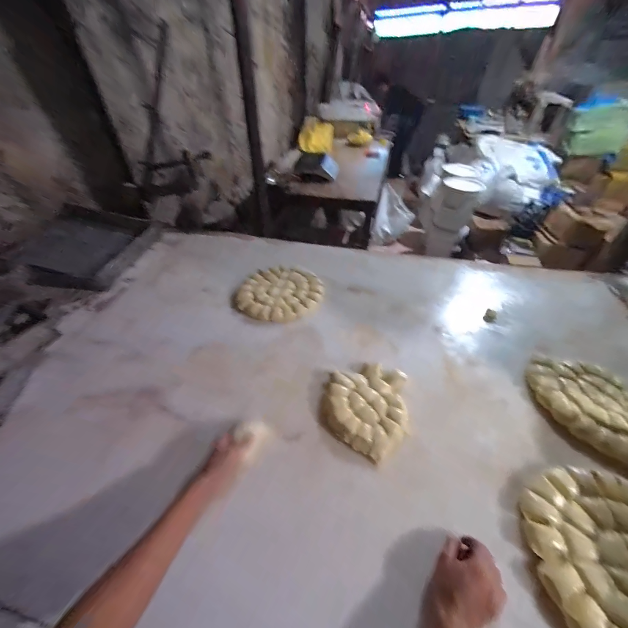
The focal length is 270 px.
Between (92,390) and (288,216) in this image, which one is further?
(288,216)

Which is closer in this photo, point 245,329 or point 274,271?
point 245,329

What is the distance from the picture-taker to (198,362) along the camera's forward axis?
0.781 metres

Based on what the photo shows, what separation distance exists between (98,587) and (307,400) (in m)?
0.434

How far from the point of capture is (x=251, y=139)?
161.1 cm

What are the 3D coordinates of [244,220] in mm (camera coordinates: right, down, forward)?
(-534, -721, 2079)

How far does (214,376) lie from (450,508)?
620 millimetres

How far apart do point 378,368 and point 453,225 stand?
2.200 metres

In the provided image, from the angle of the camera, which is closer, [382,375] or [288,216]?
[382,375]

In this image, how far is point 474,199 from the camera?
220.1 cm

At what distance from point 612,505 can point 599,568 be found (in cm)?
11.3

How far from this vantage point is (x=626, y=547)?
1.472 feet

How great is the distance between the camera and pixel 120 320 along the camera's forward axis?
0.891 meters

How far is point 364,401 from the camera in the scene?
2.072ft

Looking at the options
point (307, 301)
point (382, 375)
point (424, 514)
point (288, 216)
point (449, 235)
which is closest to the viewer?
point (424, 514)

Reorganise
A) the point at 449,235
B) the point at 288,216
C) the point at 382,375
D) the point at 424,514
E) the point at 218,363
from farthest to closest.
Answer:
the point at 449,235
the point at 288,216
the point at 218,363
the point at 382,375
the point at 424,514

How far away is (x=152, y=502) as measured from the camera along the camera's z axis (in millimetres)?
588

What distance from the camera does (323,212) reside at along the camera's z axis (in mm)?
2193

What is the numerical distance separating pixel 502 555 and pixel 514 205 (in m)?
2.582

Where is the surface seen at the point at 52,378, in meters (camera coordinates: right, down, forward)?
(-0.714, 0.175, 0.735)

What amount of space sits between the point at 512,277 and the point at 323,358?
0.802 meters

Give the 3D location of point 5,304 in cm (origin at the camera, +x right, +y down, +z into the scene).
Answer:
(-73.6, -2.2, 64.3)

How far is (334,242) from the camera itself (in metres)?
2.291
